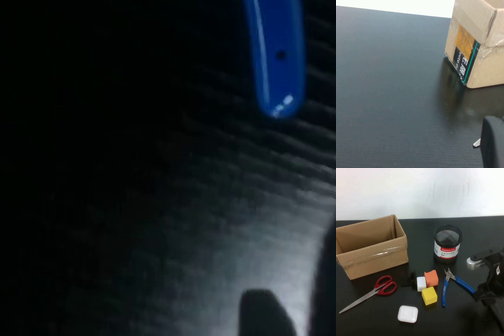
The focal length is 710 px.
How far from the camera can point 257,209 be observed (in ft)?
0.48

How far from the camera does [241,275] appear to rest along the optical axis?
14.9 cm

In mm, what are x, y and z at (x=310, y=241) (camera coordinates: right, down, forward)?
(29, 15, 148)

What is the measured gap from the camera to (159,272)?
0.482ft

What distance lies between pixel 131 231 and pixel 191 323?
0.02m

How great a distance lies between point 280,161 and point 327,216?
0.01 m

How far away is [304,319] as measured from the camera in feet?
0.50

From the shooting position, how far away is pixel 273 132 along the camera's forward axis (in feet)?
0.47

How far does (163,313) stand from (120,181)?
0.03 meters

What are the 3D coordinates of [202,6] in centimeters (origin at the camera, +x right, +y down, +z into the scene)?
(0.6, -3.0, 13.6)

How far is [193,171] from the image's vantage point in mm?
142

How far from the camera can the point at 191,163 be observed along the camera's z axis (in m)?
0.14

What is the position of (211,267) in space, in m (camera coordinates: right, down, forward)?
(0.009, 0.021, 0.147)

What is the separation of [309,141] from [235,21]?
0.090 ft

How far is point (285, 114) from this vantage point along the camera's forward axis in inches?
5.52

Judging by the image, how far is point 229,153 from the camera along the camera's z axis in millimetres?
142

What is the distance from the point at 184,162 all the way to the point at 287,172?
0.82 inches
